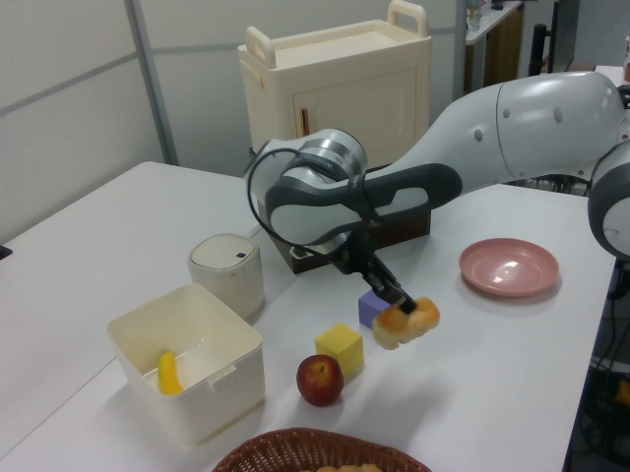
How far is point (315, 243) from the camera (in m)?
0.777
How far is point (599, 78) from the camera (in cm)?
61.0
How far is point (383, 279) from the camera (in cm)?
92.4
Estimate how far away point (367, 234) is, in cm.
92.5
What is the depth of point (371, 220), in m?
0.724
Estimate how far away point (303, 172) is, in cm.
75.8
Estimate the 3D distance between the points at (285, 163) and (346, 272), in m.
0.199
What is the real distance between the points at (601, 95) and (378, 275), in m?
0.419
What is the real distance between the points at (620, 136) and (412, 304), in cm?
44.5
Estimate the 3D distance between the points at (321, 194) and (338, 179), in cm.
5.6
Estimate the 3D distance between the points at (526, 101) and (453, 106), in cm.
9.0
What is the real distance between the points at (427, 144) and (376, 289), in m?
0.331
